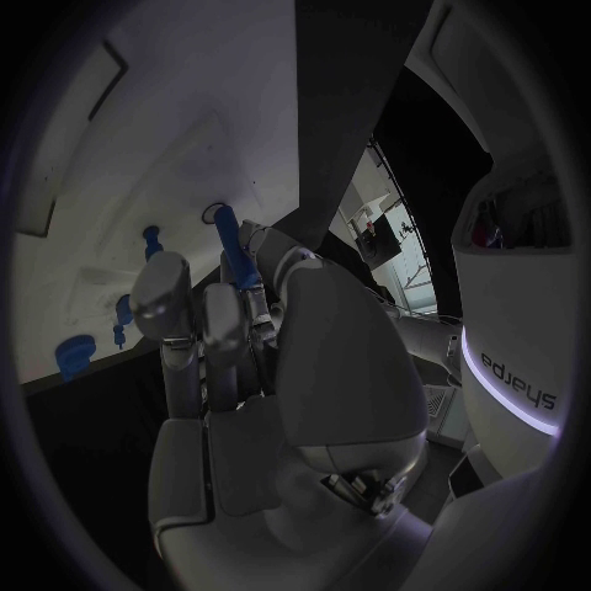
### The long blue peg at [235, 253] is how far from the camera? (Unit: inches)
Roughly 5 in from the viewpoint.

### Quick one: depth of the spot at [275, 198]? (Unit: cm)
16 cm, roughly.

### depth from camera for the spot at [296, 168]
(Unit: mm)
Roughly 132 mm.

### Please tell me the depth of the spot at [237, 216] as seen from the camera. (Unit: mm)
Estimated at 138 mm.

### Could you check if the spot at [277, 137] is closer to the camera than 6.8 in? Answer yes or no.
Yes.

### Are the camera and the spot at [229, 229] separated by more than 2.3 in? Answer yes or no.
Yes.

